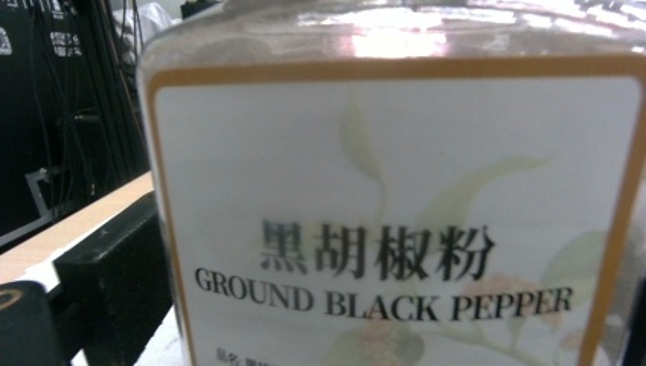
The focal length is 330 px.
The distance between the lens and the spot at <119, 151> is 110.5 centimetres.
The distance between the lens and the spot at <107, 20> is 99.6 centimetres.
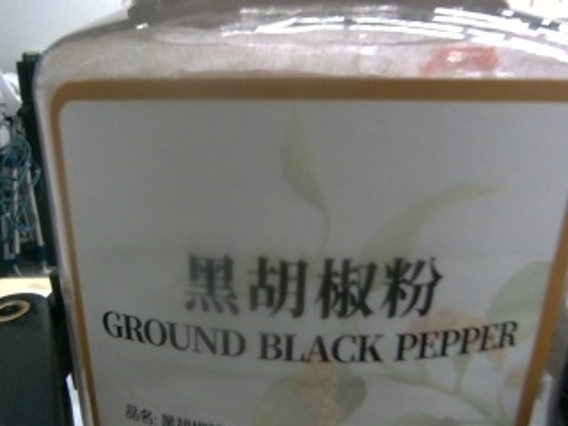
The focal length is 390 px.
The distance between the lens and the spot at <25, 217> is 190.6 centimetres.
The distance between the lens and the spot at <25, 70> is 195.6 centimetres.
